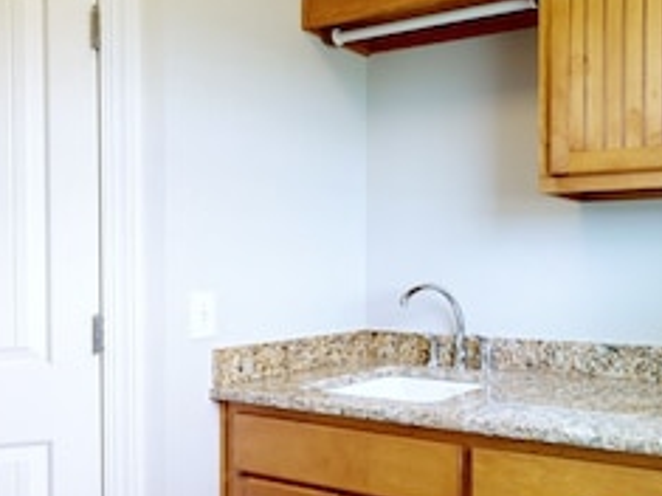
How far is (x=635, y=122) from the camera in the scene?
1.45 meters

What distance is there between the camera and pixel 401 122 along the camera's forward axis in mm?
2263

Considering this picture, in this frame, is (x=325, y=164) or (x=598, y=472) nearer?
(x=598, y=472)

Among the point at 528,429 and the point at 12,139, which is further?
the point at 12,139

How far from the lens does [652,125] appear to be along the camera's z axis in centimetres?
142

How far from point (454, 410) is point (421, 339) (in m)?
0.72

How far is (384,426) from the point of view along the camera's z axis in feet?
5.13

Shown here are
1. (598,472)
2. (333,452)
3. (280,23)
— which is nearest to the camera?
(598,472)

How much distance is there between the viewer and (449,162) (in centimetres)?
214

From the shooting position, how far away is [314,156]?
86.6 inches

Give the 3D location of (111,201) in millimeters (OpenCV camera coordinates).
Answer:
(-471, -106, 1810)

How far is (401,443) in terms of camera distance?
153 cm

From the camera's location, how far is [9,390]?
181cm

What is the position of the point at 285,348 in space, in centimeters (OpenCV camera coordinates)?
(-10, 30, 208)

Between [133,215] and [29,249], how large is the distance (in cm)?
23

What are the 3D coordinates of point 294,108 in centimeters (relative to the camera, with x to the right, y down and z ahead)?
(-7, -41, 214)

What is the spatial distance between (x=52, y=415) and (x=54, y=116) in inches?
27.5

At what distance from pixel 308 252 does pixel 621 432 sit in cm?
120

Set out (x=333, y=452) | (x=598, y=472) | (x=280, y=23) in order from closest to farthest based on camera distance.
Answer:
(x=598, y=472), (x=333, y=452), (x=280, y=23)

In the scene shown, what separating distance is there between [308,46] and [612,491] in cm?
157

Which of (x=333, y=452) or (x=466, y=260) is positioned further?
(x=466, y=260)

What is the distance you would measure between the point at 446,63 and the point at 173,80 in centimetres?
81

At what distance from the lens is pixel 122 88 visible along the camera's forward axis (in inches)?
71.7
